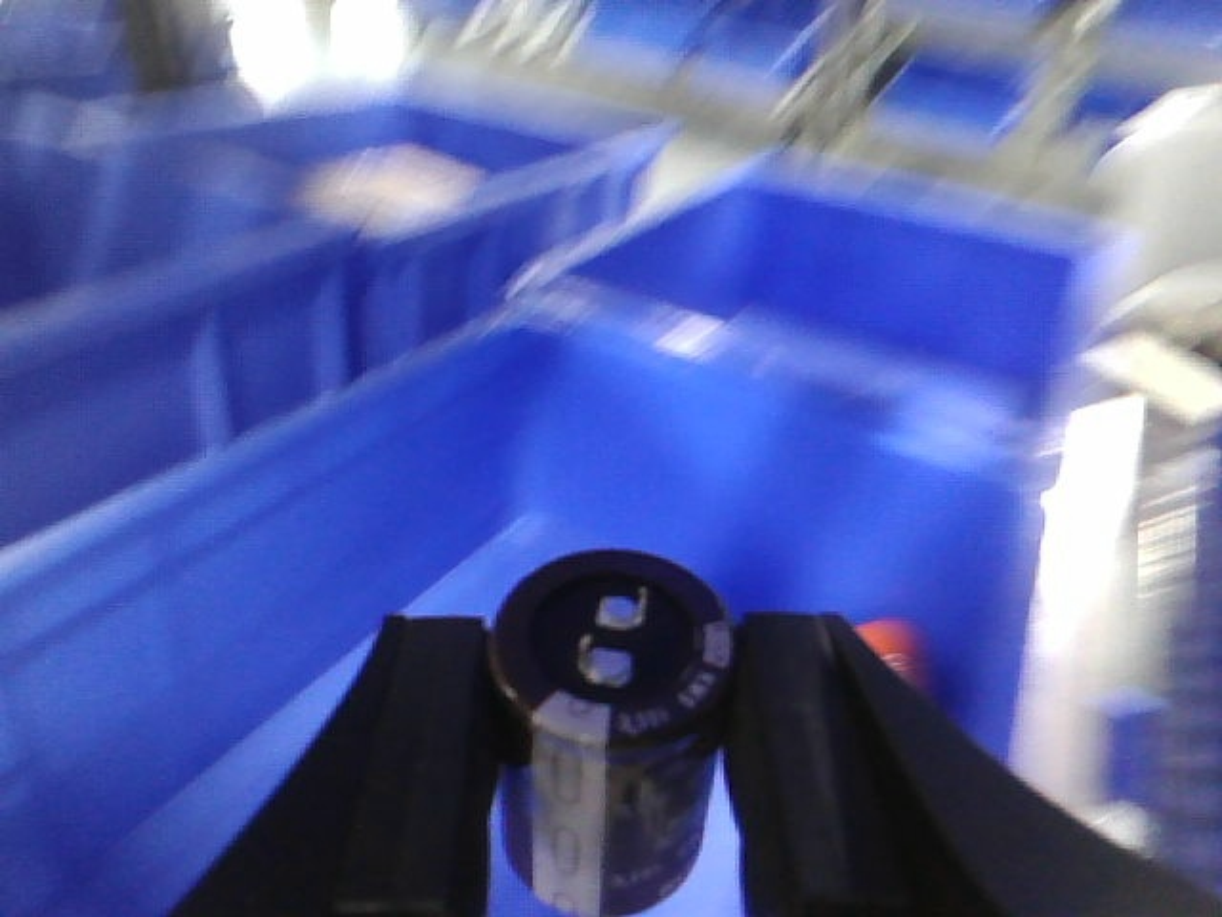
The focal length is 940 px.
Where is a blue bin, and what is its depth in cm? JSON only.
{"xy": [188, 625], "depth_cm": 38.0}
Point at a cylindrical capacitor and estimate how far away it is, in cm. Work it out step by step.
Location: (613, 644)
Opposite edges: (519, 739), (717, 724)
Span in the image = sqrt((717 - 519)^2 + (739 - 724)^2) = 199 px
Real span ≈ 2.1 cm
Distance from the camera = focal length * real span / span in the image = 940 * 2.1 / 199 = 9.9 cm
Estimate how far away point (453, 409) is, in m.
0.49
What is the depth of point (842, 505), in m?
0.50
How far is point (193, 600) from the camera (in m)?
0.38
